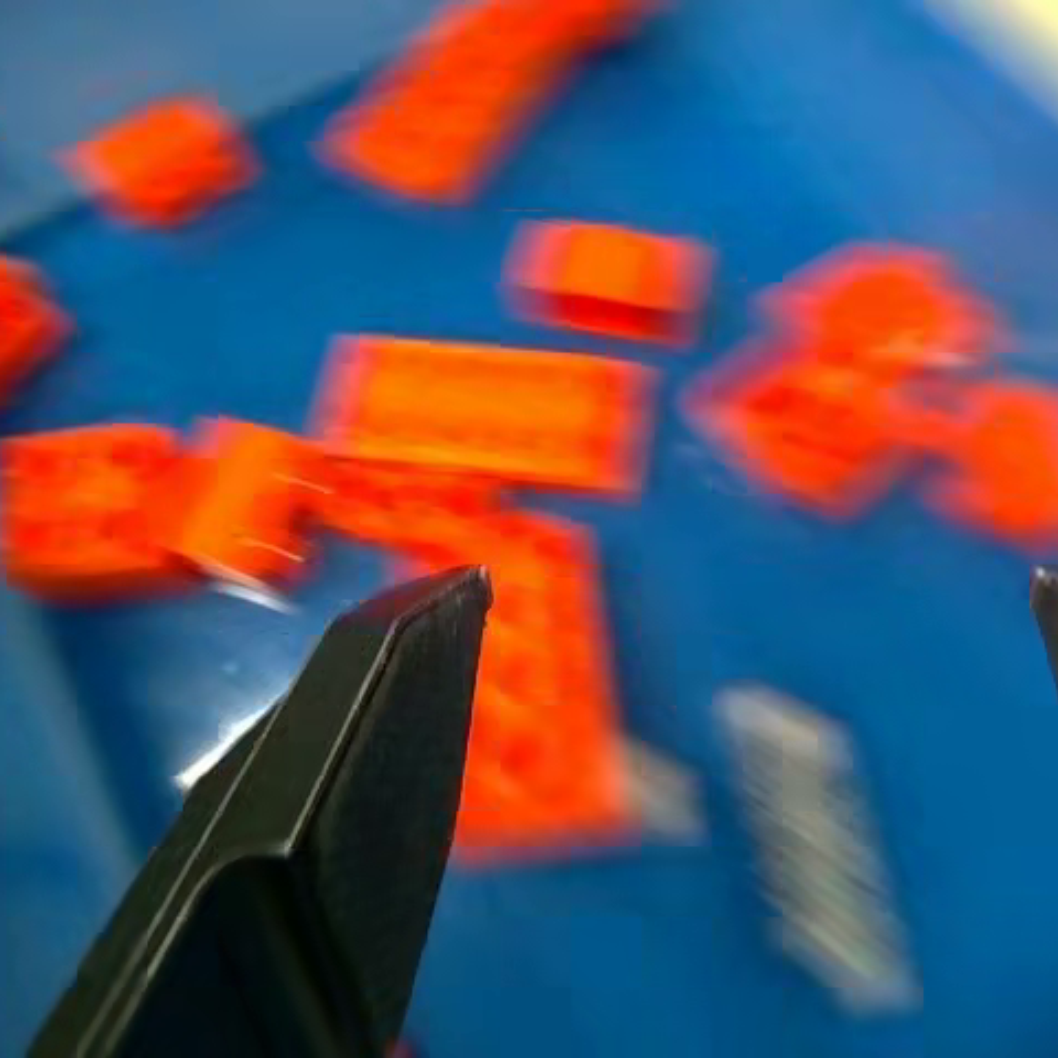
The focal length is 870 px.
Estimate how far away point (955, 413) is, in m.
0.19
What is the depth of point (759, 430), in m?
0.19
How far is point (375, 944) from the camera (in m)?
0.07
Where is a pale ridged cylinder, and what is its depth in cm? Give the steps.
Location: (816, 871)
Edge pixels: (772, 690), (861, 1018)
Size in pixels = sqrt((861 - 772)**2 + (1018 - 690)**2) = 340 px
Actual size ~ 5.5 cm
Depth = focal length * actual size / size in pixels = 870 * 5.5 / 340 = 14.1 cm
